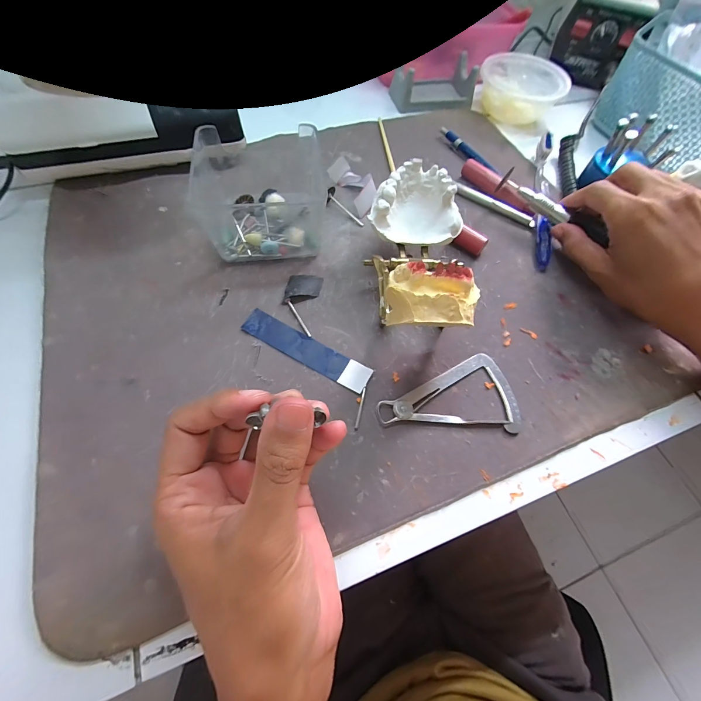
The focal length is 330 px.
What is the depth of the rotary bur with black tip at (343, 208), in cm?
31.1
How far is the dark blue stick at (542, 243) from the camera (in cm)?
29.8
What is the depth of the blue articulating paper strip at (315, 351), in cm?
24.1
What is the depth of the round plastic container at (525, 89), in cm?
40.0
